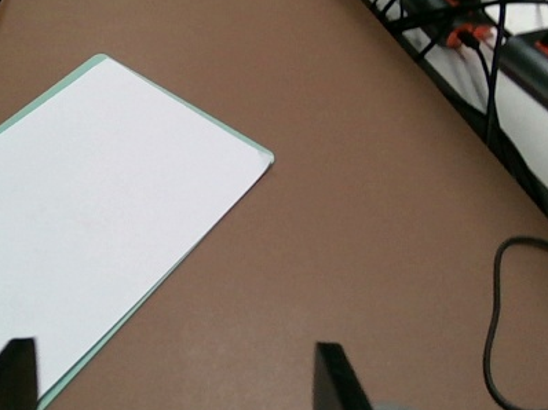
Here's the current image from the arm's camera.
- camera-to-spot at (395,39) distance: 22.0 inches
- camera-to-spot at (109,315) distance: 14.5 inches
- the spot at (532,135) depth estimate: 19.4 inches
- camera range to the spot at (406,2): 22.1 inches
